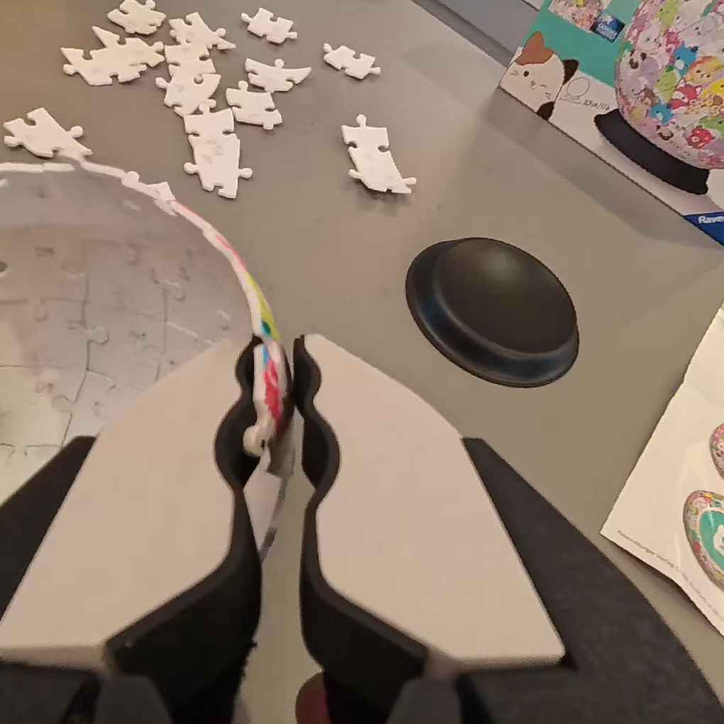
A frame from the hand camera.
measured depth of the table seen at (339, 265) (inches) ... 11.1
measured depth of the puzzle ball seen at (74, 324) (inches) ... 6.5
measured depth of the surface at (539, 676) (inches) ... 2.5
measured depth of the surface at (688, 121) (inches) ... 14.9
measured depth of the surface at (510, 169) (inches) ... 14.9
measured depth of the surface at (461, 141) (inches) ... 14.9
